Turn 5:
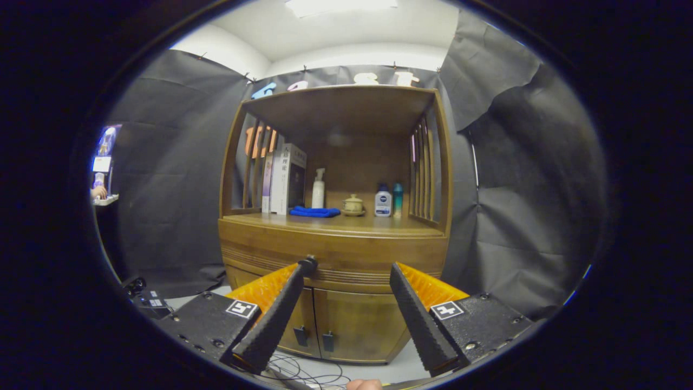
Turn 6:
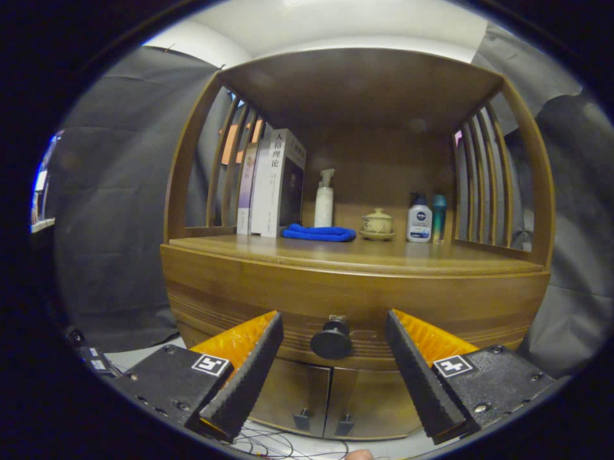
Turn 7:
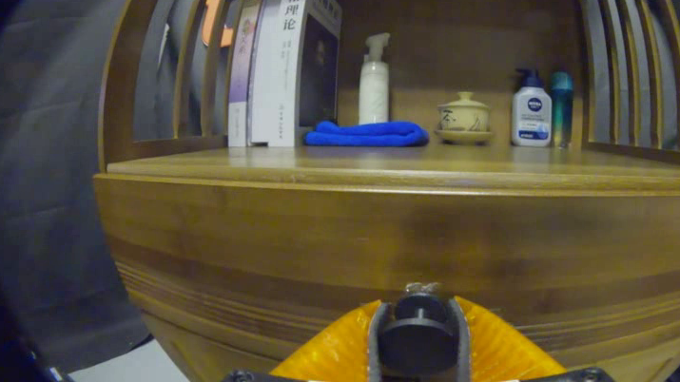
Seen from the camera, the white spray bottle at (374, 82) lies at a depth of 41.8 cm.
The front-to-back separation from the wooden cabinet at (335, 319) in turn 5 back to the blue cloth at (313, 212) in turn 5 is 23.0 cm.
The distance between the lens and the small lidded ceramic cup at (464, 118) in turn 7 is 36.7 cm.
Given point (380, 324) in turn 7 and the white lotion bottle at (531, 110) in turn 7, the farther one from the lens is the white lotion bottle at (531, 110) in turn 7.
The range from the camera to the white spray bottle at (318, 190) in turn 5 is 64.0 cm.
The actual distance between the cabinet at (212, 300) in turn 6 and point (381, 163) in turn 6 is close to 52.2 cm.
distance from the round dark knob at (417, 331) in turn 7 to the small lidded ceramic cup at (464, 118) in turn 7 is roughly 34.3 cm
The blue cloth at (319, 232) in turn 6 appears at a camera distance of 40.4 cm.
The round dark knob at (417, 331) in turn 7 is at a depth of 10.1 cm.
